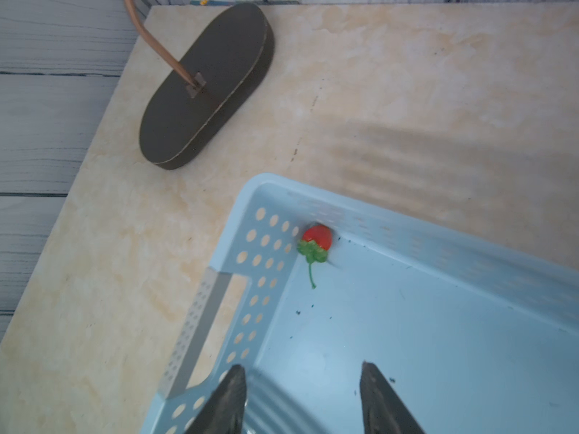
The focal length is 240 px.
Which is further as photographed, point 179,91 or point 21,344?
point 21,344

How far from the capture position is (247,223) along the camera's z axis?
15.0 centimetres

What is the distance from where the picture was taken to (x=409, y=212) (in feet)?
0.59

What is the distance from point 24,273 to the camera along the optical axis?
18.42 inches

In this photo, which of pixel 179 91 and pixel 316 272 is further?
pixel 179 91

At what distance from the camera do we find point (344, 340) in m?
0.18

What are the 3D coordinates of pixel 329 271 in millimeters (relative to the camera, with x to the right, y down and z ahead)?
(34, 43, 198)

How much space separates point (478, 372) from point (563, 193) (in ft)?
0.38

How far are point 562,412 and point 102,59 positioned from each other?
2.160 ft

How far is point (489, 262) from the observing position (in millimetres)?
103

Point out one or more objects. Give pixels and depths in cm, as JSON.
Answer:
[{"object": "basket", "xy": [258, 259], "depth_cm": 17.0}, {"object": "strawberry", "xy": [316, 239], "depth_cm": 19.5}]

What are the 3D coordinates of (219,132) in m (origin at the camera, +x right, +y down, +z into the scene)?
(-0.081, -0.092, 0.296)

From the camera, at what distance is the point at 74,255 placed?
1.295 ft

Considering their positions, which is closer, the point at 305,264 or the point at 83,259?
the point at 305,264

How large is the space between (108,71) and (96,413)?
0.48 meters

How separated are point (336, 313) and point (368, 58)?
0.704 ft

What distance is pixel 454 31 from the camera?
194 millimetres

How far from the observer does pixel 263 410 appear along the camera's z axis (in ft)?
0.66
